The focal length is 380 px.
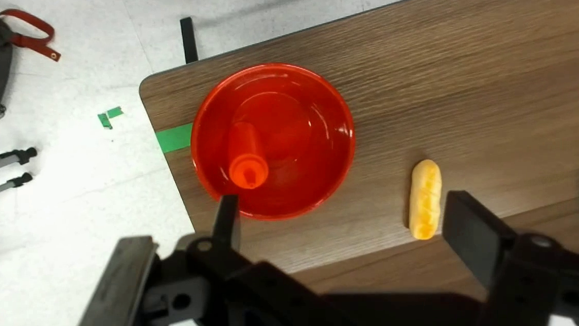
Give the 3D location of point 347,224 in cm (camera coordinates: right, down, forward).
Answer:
(7.0, 7.6, 46.4)

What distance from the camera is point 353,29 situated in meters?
0.383

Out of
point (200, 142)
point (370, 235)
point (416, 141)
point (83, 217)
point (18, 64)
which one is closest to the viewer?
point (200, 142)

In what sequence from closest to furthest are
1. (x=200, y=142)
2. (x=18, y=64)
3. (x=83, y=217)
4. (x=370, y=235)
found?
(x=200, y=142)
(x=370, y=235)
(x=18, y=64)
(x=83, y=217)

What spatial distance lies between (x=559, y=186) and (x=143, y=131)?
975 mm

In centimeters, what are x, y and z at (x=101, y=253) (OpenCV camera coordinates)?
(-61.2, 29.3, 120.5)

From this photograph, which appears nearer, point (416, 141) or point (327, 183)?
point (327, 183)

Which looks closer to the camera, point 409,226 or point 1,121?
point 409,226

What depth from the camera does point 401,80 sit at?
1.334 ft

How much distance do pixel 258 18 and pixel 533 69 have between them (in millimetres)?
747

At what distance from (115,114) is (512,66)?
0.973 meters

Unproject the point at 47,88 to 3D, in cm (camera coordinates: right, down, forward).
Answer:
(-66.2, -20.2, 101.2)

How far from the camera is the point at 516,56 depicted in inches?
16.31

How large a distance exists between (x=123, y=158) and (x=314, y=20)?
67.9 centimetres

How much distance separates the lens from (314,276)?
1.597ft

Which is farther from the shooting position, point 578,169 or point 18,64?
point 18,64

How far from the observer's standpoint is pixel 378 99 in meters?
0.411

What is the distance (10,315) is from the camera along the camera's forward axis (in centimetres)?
125.7

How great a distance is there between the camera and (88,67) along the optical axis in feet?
3.295

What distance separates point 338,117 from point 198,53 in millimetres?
765

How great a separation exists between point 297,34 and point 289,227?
0.726 ft

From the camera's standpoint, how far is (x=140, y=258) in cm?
10.3

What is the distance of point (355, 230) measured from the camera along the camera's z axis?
18.43 inches
